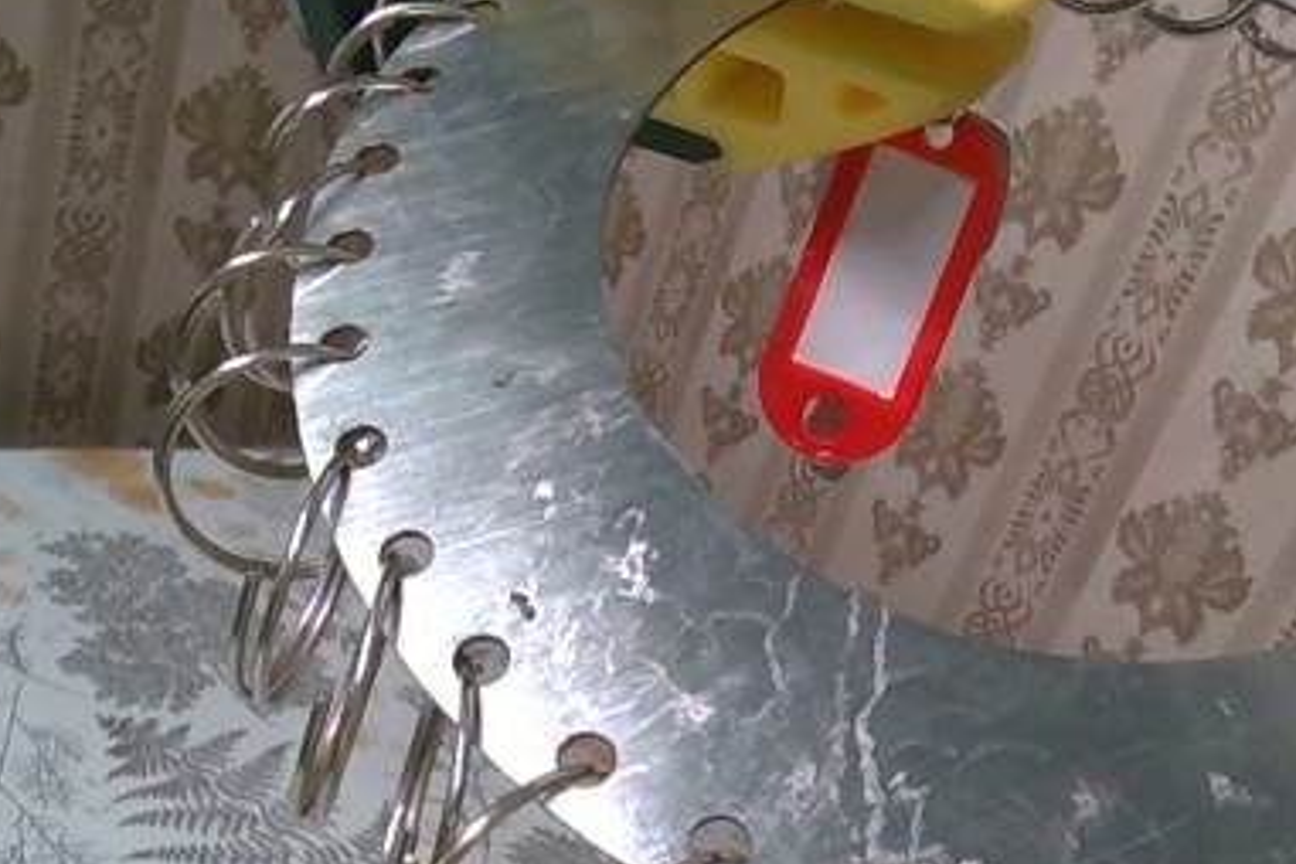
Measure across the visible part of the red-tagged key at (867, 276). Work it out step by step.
Actual size ≈ 2.2 cm
Opposite edges: (803, 249), (957, 315)
Size in pixels = sqrt((957 - 803)^2 + (315 - 249)^2) = 168 px
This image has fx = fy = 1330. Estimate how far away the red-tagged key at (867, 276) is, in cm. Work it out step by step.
Depth = focal length * actual size / size in pixels = 1330 * 2.2 / 168 = 17.4 cm
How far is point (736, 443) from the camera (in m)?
0.782
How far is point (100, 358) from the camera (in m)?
0.746
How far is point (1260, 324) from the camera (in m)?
0.583
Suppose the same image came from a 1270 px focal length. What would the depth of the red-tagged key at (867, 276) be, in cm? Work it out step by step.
Depth = focal length * actual size / size in pixels = 1270 * 2.2 / 168 = 16.6 cm
